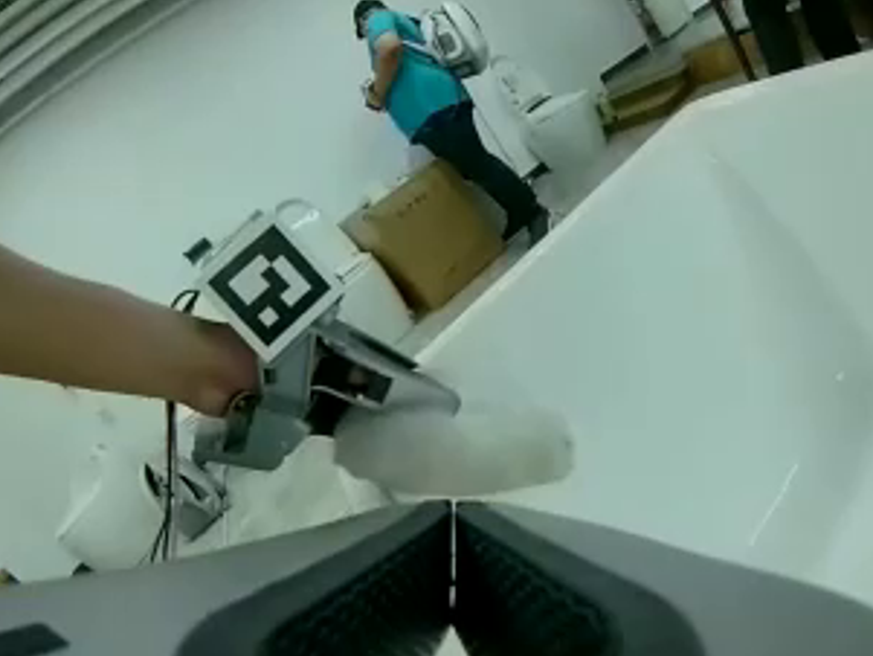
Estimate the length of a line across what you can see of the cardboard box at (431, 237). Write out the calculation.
Physical span: about 59.4 cm
Edges: (384, 269), (478, 206)
Span in the image = sqrt((478 - 384)^2 + (269 - 206)^2) = 113 px
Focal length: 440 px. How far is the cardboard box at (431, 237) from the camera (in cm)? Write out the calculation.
Depth = focal length * physical span / span in the image = 440 * 59.4 / 113 = 231.3 cm
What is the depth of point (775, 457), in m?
0.498
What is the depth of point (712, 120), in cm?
58.1
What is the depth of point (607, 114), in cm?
309.5
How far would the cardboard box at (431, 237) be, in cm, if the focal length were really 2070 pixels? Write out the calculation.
Depth = focal length * physical span / span in the image = 2070 * 59.4 / 113 = 1088.1 cm
